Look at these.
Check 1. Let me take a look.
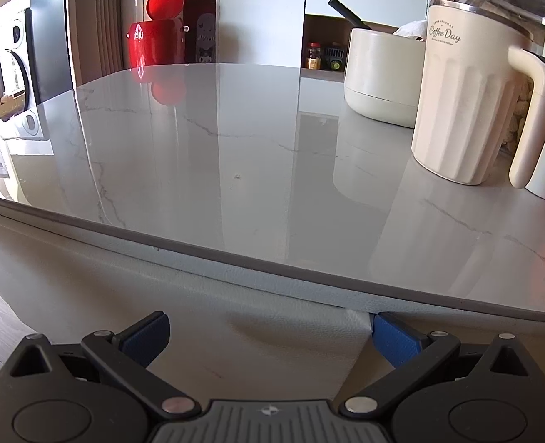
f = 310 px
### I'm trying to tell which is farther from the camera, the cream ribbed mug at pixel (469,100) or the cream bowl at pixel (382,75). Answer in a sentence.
The cream bowl lies farther out.

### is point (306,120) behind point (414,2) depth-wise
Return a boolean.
False

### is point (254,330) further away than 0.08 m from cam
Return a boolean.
True

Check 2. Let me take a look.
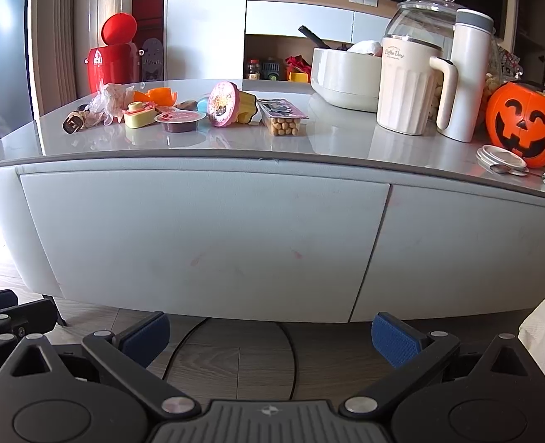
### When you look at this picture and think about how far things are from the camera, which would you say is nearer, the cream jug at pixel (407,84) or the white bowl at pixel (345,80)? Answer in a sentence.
The nearer one is the cream jug.

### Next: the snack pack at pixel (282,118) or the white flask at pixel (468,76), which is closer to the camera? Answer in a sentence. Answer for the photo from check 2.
The snack pack sits closer.

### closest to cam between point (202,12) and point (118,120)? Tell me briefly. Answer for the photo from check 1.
Point (118,120), by the look of it.

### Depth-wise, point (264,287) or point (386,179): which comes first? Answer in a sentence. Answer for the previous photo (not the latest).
The closer one is point (264,287).

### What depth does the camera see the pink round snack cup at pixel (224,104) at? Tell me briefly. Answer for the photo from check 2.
0.351 m from the camera.

